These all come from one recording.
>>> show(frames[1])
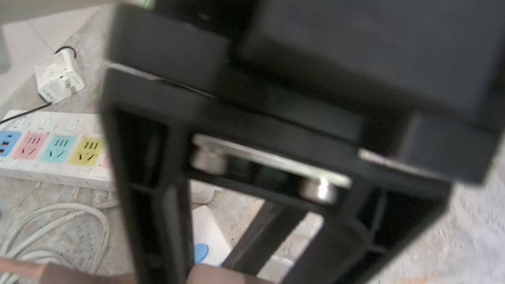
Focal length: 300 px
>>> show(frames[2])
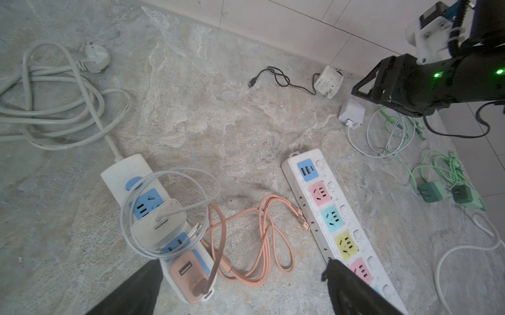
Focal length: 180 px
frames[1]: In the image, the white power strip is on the left.
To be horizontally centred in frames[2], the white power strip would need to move left.
